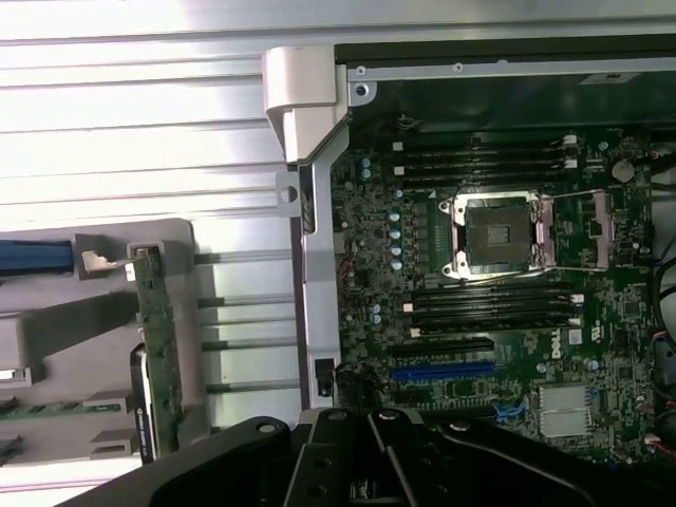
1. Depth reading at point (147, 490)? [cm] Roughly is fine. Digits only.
8
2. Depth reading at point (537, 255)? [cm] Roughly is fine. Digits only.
36
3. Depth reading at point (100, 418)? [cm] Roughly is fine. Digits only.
37
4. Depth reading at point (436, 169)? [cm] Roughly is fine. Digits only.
36
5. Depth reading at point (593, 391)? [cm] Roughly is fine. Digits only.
37
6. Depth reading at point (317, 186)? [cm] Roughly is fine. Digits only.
22
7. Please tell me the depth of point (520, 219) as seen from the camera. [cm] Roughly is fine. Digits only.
36
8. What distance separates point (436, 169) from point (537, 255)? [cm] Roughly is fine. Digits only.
11
